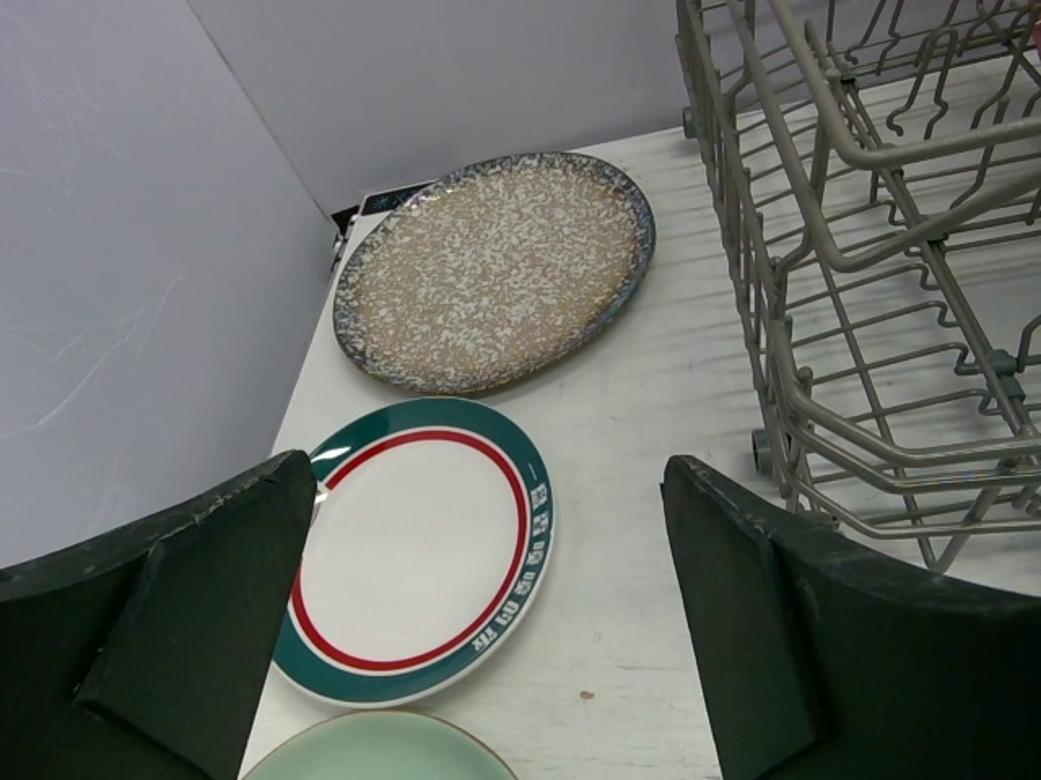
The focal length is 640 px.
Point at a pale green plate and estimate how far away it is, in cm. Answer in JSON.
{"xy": [363, 746], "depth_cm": 31.9}
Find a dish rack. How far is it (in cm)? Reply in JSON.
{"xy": [872, 155], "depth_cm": 15.7}
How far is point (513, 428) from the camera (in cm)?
40.8
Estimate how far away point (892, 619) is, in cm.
6.0
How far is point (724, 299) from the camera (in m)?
0.445
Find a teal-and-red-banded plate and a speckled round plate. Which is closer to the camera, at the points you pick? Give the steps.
Teal-and-red-banded plate: pixel (431, 532), depth ~ 39.8 cm
Speckled round plate: pixel (508, 260), depth ~ 53.3 cm
Depths: 39.8 < 53.3
Answer: teal-and-red-banded plate
